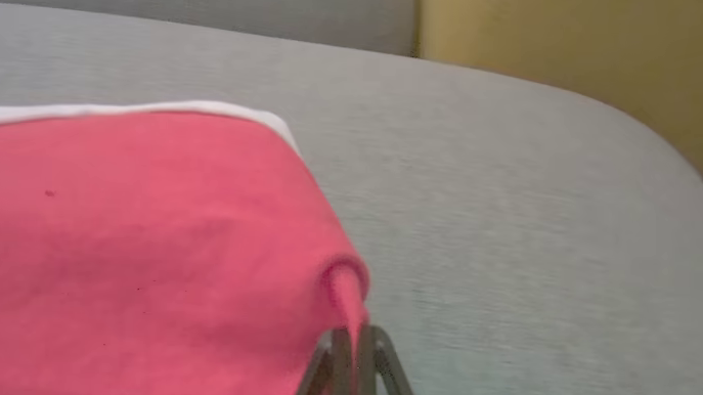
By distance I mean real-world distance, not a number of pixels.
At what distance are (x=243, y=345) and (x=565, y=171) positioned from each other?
0.656 feet

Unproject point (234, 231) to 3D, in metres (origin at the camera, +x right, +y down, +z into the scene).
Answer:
(-0.038, 0.011, 0.164)

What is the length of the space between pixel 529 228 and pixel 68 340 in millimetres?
189

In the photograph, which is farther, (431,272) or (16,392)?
(431,272)

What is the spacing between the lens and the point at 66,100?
0.753ft

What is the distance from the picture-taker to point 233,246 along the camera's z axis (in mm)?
162

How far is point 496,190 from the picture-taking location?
0.244 metres

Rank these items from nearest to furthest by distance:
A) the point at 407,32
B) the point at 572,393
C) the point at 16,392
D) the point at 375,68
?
1. the point at 16,392
2. the point at 572,393
3. the point at 375,68
4. the point at 407,32

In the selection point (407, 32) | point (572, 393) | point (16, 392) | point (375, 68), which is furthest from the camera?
point (407, 32)

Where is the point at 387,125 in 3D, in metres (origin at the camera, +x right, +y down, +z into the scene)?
(0.018, -0.035, 0.263)

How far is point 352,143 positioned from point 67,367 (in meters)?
0.154

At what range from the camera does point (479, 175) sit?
0.250m

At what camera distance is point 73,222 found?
0.546 feet

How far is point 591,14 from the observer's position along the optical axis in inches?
15.03

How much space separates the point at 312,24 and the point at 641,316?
34.5 cm

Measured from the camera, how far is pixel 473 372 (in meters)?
0.169

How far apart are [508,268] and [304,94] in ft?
0.440

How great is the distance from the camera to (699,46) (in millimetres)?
393

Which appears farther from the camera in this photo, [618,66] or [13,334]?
[618,66]

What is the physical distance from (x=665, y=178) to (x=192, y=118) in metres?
0.266

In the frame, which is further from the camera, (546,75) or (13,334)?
(546,75)

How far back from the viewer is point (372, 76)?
0.297 metres

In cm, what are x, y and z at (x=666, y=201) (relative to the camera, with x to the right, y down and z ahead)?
(17.5, 0.2, 28.3)
